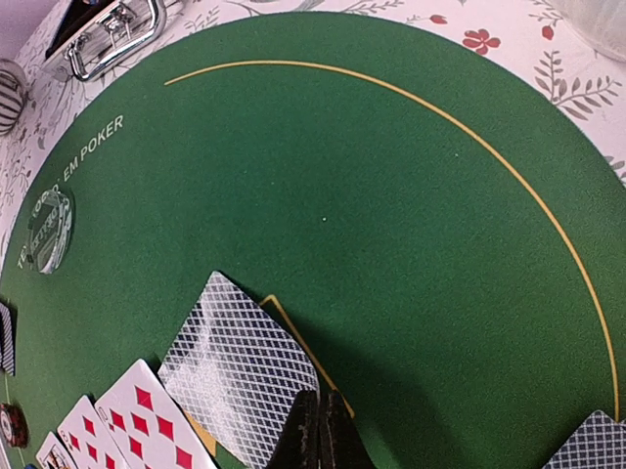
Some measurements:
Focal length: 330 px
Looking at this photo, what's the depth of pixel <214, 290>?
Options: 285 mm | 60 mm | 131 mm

131 mm

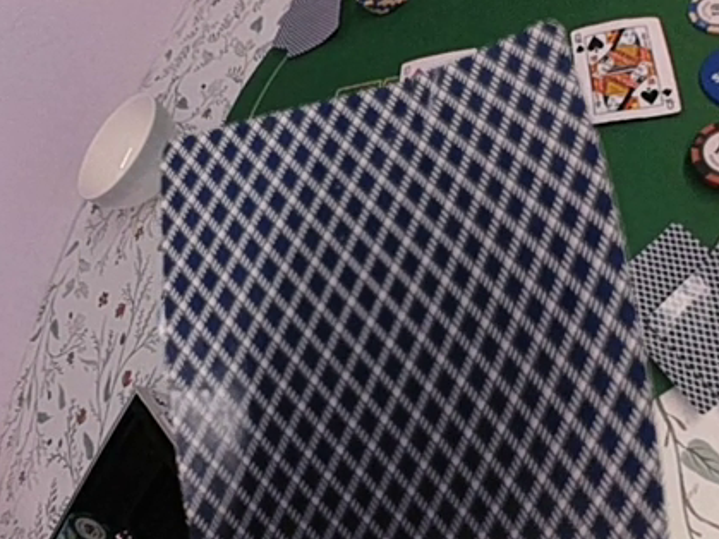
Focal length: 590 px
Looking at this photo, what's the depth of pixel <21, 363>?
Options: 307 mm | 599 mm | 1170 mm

599 mm

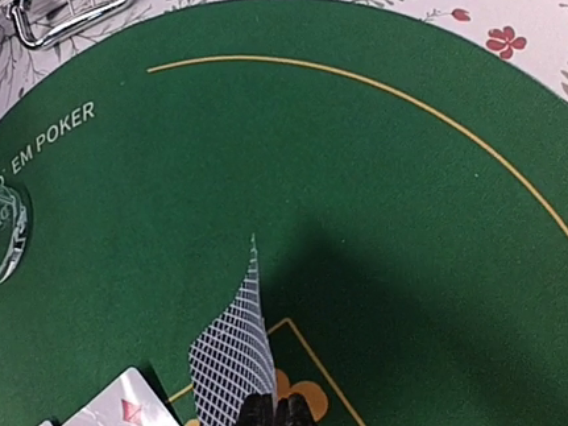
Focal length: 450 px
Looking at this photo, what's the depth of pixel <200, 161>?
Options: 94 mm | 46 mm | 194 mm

194 mm

